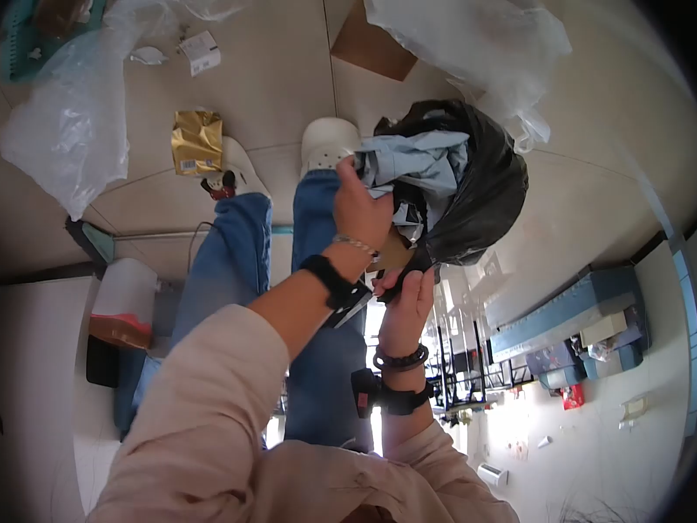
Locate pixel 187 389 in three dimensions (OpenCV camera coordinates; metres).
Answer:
(-0.109, 0.088, 0.143)

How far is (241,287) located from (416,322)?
0.990 feet

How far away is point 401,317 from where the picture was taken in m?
0.293

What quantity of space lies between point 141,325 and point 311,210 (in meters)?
0.790

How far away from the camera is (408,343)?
289mm

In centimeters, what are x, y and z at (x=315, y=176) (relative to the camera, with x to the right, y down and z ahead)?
(-6.4, -16.9, 50.8)

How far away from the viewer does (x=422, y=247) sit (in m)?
0.299

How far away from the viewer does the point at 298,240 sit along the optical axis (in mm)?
523

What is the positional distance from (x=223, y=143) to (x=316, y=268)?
13.33 inches

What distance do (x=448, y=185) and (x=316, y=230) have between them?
28.7 centimetres

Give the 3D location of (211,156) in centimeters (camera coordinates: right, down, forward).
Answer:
(-24.5, -19.6, 41.6)

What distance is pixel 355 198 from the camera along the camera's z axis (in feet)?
0.985

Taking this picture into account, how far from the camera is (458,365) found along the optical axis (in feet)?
11.350

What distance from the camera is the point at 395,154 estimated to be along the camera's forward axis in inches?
10.67

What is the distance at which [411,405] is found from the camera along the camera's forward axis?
289 mm

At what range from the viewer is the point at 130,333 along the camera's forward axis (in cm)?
69.1

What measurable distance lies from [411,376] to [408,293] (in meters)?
0.100

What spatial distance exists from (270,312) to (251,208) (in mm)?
315
